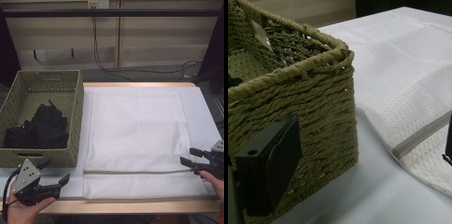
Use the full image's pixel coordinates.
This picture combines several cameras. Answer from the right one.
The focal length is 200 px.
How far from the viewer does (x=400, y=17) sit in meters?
0.570

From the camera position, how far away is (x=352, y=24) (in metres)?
0.542

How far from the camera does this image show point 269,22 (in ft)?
0.703

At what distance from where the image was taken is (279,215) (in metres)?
0.169

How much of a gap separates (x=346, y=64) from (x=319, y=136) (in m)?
0.056

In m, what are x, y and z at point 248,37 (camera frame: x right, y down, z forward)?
(-0.157, -0.127, 0.358)

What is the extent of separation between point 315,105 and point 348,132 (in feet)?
0.156

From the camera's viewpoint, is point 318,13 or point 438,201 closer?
point 438,201

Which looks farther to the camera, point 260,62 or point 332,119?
point 260,62

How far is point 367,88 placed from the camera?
30.8cm

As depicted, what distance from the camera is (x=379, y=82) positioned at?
31.8cm

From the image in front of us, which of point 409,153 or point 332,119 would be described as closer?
point 332,119

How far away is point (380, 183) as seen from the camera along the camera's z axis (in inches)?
7.34

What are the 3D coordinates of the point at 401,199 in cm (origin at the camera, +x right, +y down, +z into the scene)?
(5.4, 7.6, 17.3)

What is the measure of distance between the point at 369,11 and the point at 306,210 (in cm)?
153.6

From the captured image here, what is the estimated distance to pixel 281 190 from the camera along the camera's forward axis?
0.074 meters

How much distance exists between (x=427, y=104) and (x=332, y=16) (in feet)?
5.220
